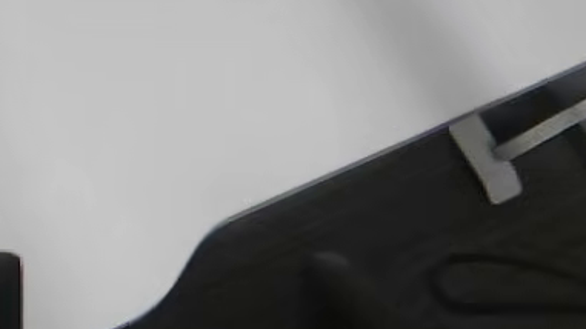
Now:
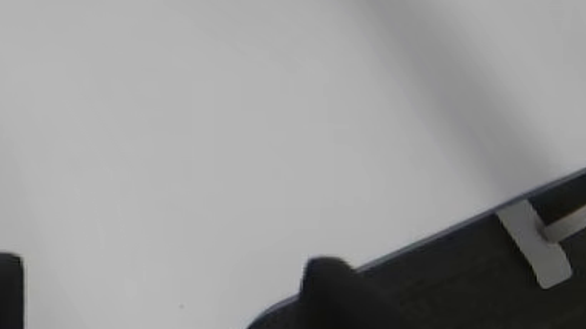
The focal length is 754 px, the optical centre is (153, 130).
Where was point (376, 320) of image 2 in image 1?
on the gripper
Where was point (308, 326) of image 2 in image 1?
on the gripper
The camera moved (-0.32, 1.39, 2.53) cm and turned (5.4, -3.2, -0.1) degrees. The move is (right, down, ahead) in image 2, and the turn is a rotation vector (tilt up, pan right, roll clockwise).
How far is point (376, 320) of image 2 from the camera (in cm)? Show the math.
Same point in image 1: it moves with the camera, so can't triangulate
Depth by eye: about 9.6 cm
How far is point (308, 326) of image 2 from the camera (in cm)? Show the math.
Same point in image 1: it moves with the camera, so can't triangulate
Depth by eye: about 11.3 cm
